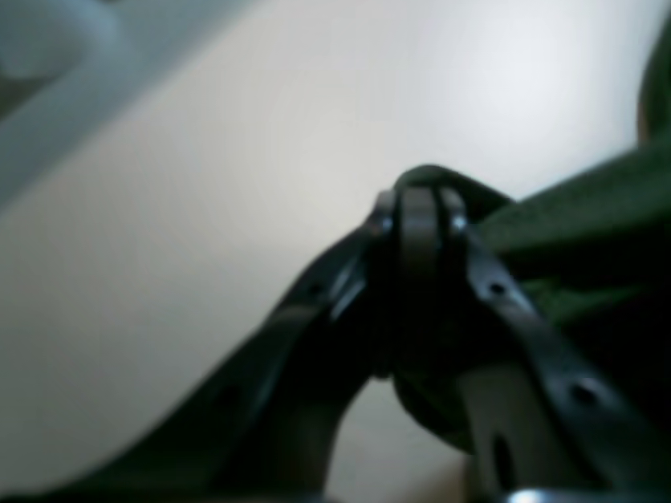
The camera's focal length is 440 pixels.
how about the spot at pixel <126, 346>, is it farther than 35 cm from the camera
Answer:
No.
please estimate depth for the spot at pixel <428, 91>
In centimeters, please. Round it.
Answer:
25 cm.
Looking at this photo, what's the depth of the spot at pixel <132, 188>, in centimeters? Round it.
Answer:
Around 28 cm.
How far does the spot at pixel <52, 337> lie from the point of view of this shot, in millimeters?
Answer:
Close to 248 mm.
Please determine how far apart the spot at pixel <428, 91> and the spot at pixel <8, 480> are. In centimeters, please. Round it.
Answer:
It's about 28 cm.
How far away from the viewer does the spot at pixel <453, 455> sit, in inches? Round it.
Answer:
I'd say 7 in.
